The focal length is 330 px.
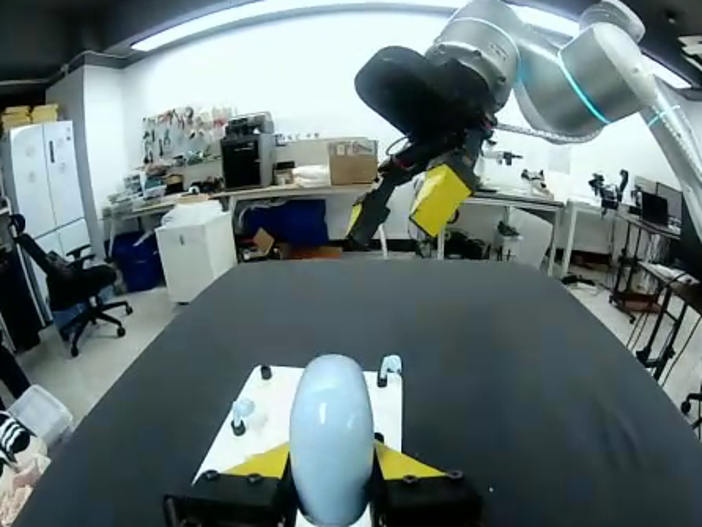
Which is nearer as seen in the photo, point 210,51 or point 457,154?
point 457,154

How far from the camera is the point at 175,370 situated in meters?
0.349

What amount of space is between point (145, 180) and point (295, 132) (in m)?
1.688

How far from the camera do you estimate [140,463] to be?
0.212 metres

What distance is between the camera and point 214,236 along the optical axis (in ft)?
6.958

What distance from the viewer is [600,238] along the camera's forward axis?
2926 mm

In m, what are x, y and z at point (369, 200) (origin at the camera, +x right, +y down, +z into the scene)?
(0.016, -0.056, 0.289)

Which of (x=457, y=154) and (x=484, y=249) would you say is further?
(x=484, y=249)

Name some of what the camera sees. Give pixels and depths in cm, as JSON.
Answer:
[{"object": "pale blue earbud case", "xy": [331, 439], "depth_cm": 7.4}]

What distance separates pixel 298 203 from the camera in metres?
2.779

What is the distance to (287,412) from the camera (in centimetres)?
27.6

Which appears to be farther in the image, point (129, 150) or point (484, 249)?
point (129, 150)

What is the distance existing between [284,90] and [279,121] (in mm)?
324

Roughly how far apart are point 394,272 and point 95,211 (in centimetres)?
339.2

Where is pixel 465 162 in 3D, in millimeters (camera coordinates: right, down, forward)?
(70, -64, 192)

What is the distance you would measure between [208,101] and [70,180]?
1601mm

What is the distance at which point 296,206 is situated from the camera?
2.730m

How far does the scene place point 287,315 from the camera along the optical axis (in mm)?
474
